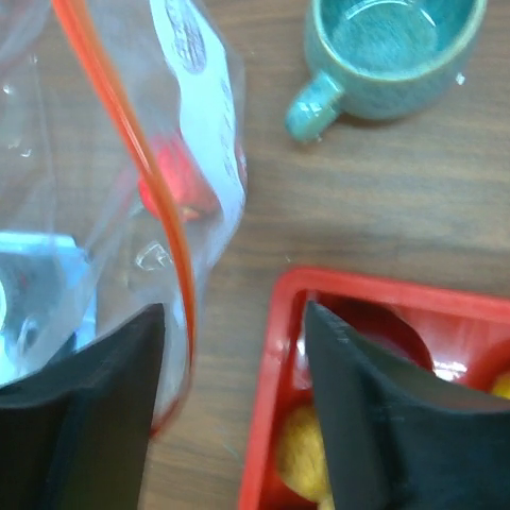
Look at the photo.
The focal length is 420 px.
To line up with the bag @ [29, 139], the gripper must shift left.
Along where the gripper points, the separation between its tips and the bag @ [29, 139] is 249mm.
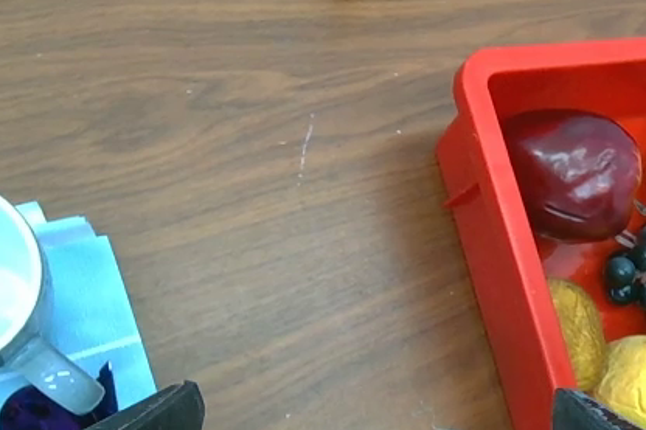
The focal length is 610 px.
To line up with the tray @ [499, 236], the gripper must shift right.
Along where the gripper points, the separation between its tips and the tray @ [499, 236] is 137mm.
